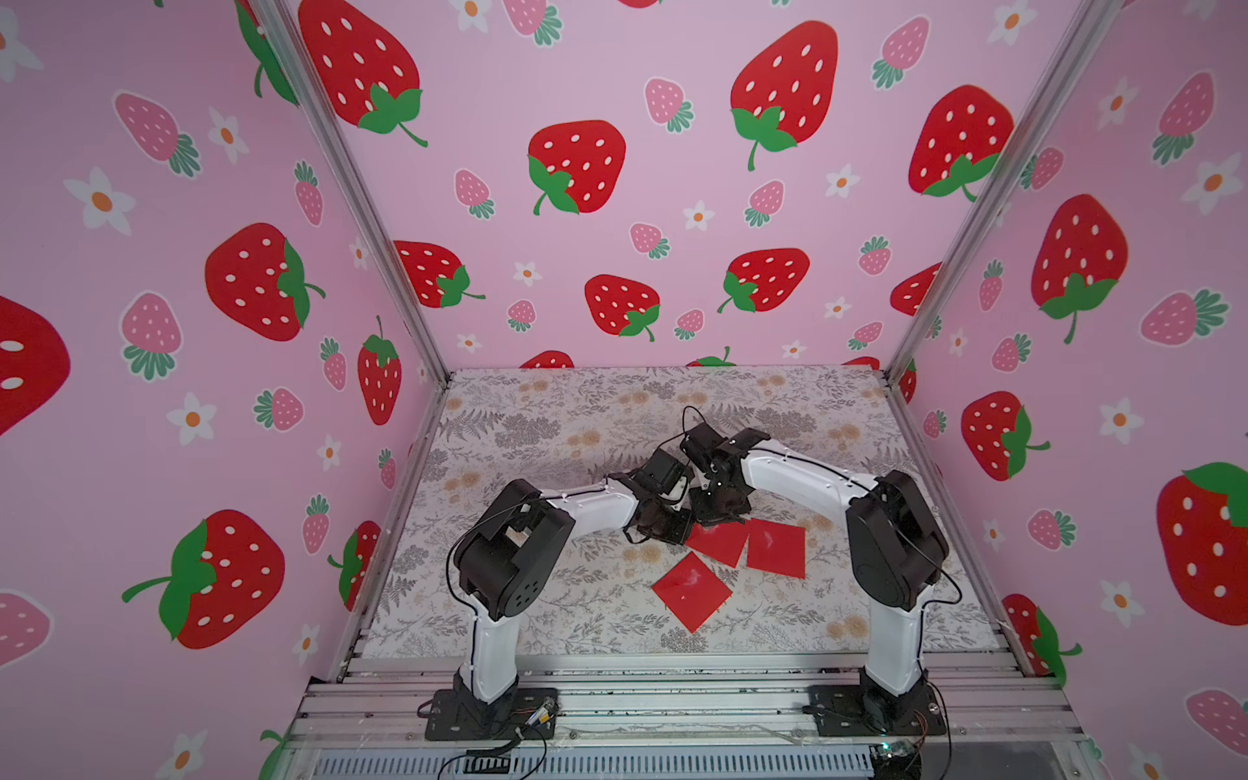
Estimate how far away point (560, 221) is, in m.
0.96
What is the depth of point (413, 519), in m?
0.98
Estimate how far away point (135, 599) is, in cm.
51.4
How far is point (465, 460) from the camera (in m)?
1.07
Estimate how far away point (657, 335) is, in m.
1.19
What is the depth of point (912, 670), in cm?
62.3
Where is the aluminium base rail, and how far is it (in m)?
(621, 716), 0.763 m
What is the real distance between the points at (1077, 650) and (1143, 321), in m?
0.51
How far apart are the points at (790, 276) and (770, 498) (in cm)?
49.7
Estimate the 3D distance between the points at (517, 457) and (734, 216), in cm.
69.6
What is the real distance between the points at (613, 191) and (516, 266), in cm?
27.4
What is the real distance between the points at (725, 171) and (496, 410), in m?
0.73
